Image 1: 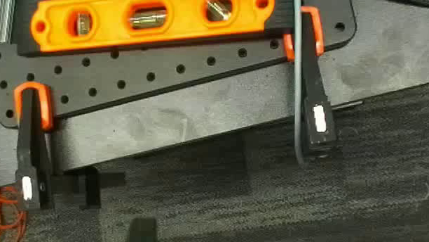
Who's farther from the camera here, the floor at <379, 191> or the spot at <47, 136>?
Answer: The floor at <379, 191>
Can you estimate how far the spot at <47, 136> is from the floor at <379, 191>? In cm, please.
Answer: 98 centimeters
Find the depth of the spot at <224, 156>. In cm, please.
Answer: 131 centimeters
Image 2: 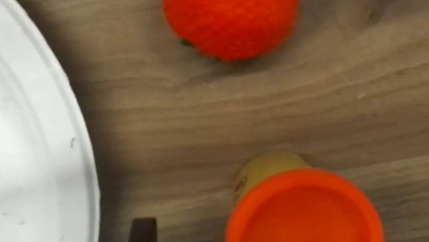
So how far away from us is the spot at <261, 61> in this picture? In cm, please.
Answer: 21 centimeters
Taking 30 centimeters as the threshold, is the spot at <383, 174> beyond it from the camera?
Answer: No
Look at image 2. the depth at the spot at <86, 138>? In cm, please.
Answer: 19 centimeters
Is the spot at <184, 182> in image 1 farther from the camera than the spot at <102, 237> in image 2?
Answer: Yes
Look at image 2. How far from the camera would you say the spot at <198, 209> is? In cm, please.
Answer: 22 centimeters
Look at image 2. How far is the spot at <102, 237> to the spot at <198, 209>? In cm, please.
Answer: 4 centimeters
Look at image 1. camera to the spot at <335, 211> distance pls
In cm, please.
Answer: 125 centimeters
